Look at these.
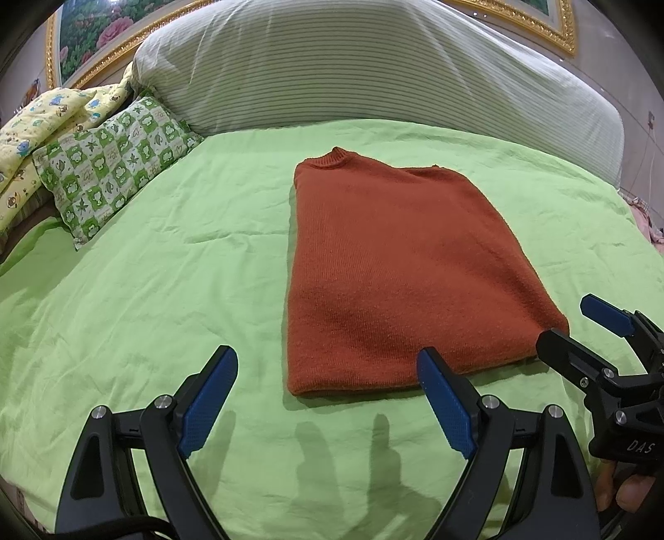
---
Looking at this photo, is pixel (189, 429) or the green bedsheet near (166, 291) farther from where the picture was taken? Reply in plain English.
The farther one is the green bedsheet near (166, 291).
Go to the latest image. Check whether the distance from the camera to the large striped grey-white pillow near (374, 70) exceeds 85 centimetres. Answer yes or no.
No
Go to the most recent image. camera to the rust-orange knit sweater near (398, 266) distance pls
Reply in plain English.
It's 20.2 centimetres away.
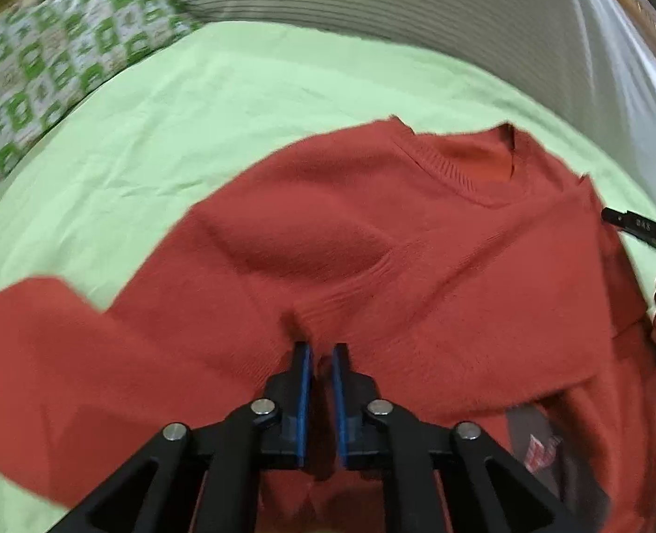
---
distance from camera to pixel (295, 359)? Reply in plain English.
I'd estimate 10.3 centimetres.
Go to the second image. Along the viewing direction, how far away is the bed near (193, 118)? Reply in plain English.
Maybe 24.5 centimetres.
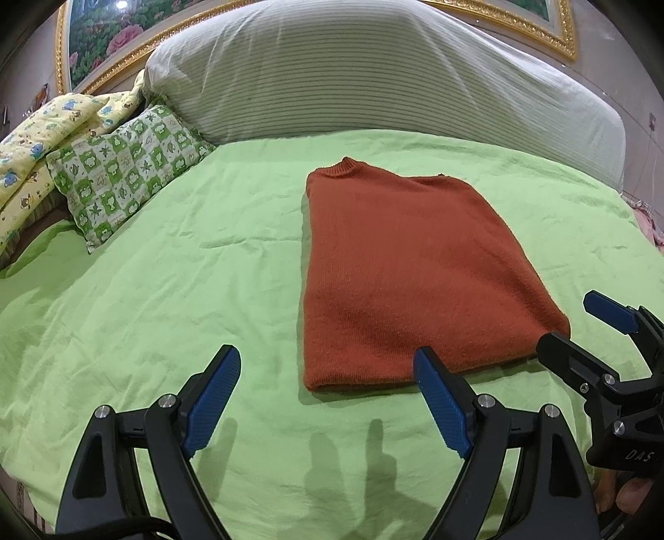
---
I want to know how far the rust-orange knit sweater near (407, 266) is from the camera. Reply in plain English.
I'd say 21.7 centimetres.
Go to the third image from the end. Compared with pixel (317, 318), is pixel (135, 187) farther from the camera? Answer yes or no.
Yes
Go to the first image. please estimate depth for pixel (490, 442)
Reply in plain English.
Depth: 5.0 centimetres.
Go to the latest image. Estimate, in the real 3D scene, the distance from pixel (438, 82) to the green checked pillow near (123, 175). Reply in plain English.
They're about 68.9 centimetres apart.
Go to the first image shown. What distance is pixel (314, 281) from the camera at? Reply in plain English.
Somewhere near 19.4 centimetres.
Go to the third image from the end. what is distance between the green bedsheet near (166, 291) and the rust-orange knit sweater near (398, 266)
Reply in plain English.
Just about 24.5 centimetres.
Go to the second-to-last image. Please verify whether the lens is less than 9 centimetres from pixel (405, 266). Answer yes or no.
No
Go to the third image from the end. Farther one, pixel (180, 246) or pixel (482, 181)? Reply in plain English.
Pixel (482, 181) is further away.
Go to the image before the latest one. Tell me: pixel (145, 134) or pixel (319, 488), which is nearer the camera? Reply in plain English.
Going with pixel (319, 488).
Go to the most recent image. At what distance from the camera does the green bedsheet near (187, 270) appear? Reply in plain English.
29.4 centimetres.
